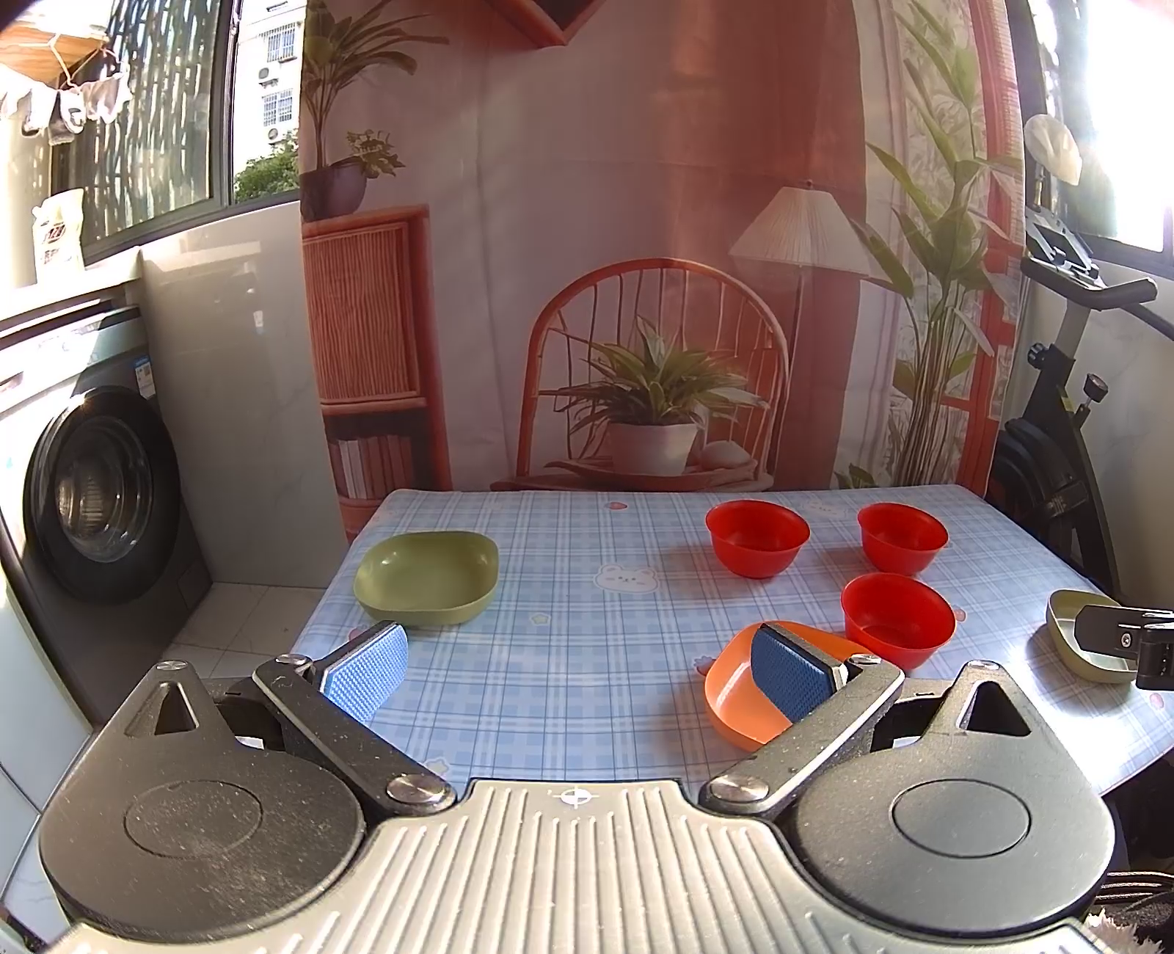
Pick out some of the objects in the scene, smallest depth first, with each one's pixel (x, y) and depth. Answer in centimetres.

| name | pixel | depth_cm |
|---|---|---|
| orange plate | [737, 709] | 40.6 |
| red bowl | [902, 620] | 47.7 |
| olive green plate | [431, 578] | 58.4 |
| red bowl | [897, 538] | 61.0 |
| red bowl | [752, 539] | 62.8 |

